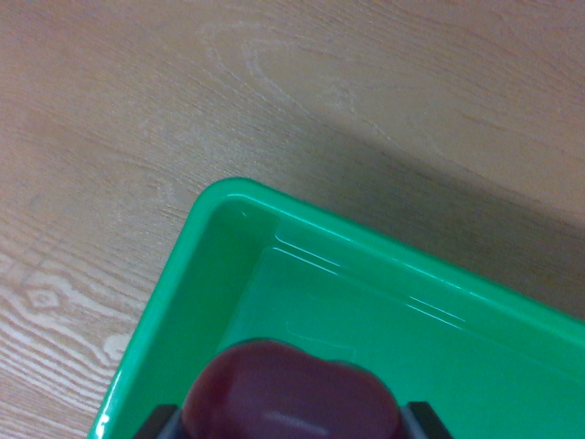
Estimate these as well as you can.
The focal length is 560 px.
**Question:** Given 20 in, is the spot at column 407, row 131 nearer the camera than that? Answer yes or no.
**Answer:** Yes

**Question:** Tell me the distance from the camera to the spot at column 23, row 423.
**Answer:** 17.6 in from the camera.

**Question:** Does this frame include the green bin? Answer yes or no.
**Answer:** Yes

